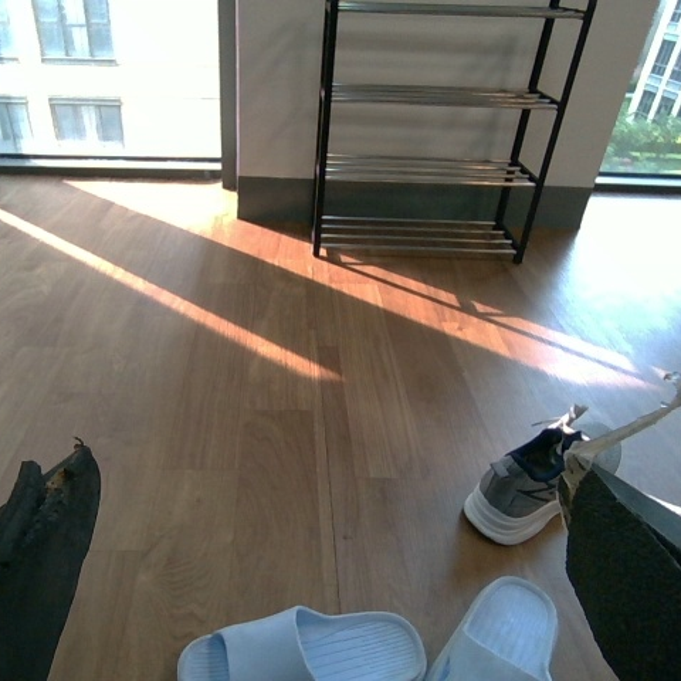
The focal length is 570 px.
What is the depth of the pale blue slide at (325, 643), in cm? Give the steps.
Physical size ≈ 22.0 cm
Opposite edges: (190, 643), (422, 643)
Size in pixels = 422 - 190 = 232 px
Depth = focal length · physical size / size in pixels = 570 · 22.0 / 232 = 54.1 cm
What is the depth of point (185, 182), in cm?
173.7
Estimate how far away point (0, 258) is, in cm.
128.9
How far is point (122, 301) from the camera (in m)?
1.12
